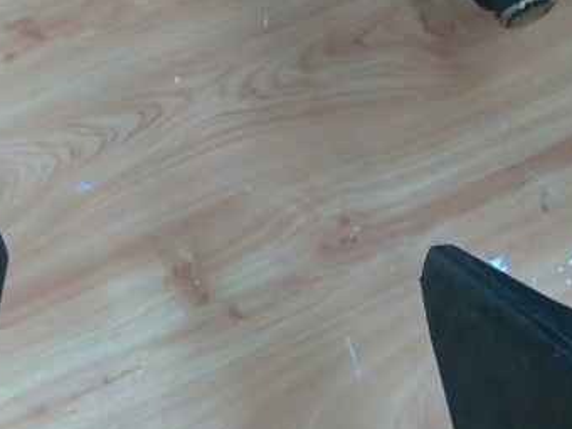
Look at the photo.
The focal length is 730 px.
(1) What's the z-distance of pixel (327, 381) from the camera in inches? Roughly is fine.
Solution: 15in
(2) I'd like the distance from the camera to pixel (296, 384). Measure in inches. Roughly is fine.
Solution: 15in
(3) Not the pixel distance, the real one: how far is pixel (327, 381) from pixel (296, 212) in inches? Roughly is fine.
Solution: 4in
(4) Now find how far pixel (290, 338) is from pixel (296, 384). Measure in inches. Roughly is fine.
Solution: 1in
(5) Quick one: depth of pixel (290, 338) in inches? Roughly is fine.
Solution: 15in
